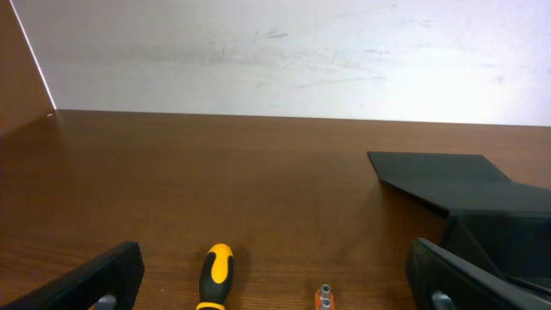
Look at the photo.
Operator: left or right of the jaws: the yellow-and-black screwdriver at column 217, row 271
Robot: left
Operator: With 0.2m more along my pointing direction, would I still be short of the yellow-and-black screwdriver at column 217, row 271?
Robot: No.
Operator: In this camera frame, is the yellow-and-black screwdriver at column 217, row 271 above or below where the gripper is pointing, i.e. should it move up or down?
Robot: down
